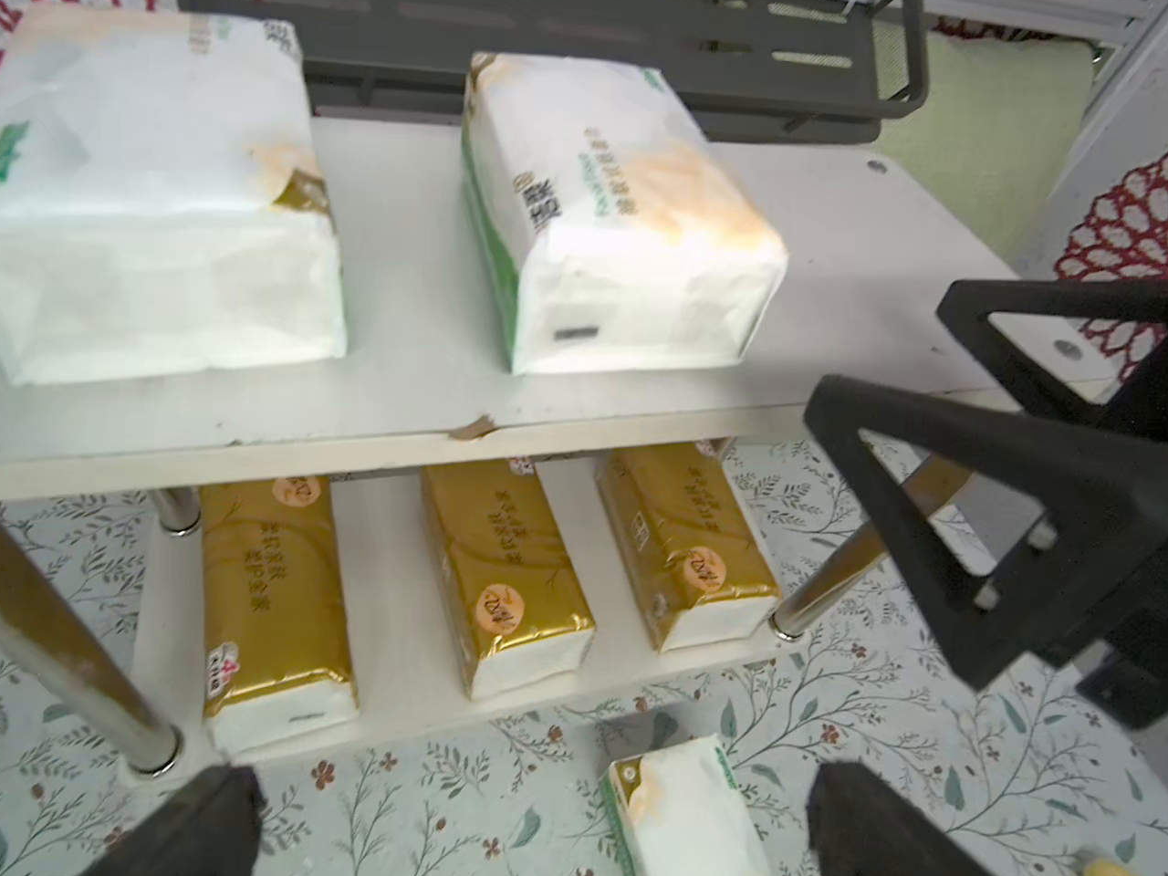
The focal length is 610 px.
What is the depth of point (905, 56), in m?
0.445
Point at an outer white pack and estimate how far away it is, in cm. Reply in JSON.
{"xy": [132, 224], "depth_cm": 15.5}
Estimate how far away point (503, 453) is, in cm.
20.6
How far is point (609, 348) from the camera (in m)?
0.202
